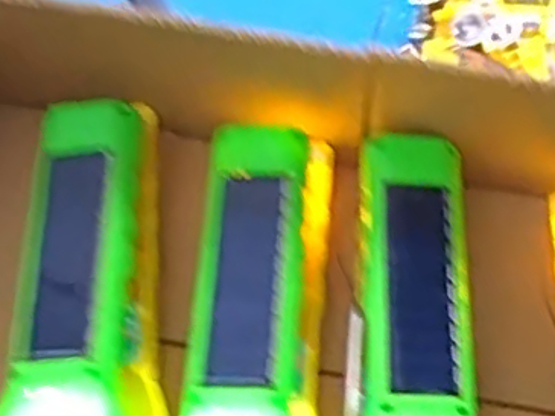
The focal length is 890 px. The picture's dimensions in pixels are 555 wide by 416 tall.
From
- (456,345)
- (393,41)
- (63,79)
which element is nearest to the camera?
(456,345)

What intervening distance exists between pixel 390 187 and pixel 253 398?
4.13 inches

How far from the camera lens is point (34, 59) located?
40.5 cm

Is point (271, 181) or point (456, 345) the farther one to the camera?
point (271, 181)

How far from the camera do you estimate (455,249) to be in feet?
1.158

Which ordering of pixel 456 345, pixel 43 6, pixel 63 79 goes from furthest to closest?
1. pixel 63 79
2. pixel 43 6
3. pixel 456 345

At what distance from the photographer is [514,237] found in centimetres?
39.9

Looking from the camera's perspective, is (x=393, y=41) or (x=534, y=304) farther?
(x=393, y=41)

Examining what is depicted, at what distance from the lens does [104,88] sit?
1.359 ft

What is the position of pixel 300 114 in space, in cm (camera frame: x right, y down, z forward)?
(1.0, -4.1, 39.8)

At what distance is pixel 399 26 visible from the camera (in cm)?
138.6

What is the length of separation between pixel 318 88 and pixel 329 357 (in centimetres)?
11.3

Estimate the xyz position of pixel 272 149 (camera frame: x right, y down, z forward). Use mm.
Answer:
(-2, -25, 380)

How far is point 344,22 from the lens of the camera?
5.203 feet

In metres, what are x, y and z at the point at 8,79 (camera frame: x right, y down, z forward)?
(-0.121, -0.058, 0.422)

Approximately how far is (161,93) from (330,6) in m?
1.241

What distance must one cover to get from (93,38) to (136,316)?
0.385 ft

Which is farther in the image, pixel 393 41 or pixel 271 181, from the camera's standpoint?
pixel 393 41

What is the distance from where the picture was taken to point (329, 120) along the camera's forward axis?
0.396 meters

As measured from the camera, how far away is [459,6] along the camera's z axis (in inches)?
50.16

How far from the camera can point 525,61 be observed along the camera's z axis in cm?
119.4

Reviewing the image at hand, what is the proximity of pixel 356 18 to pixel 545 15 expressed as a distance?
1.333 feet

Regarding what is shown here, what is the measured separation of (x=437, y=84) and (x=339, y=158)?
0.220 feet
